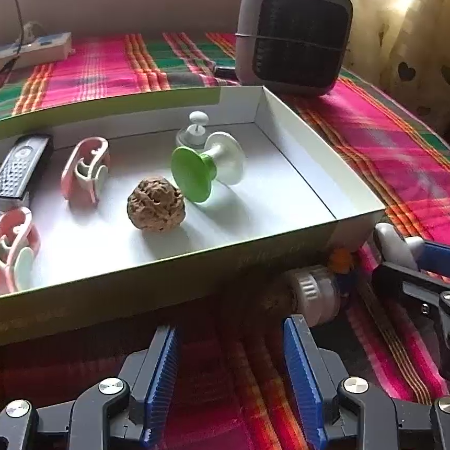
In this picture, the small white jar is positioned, with respect to the dark remote, to the right.
For the dark remote to get to the walnut, it must be dragged across the image to the right.
Centring the shallow white box near x=315, y=147 horizontally in the photo means moving it to the left.
The vertical direction in the picture that takes the small white jar to the walnut is up.
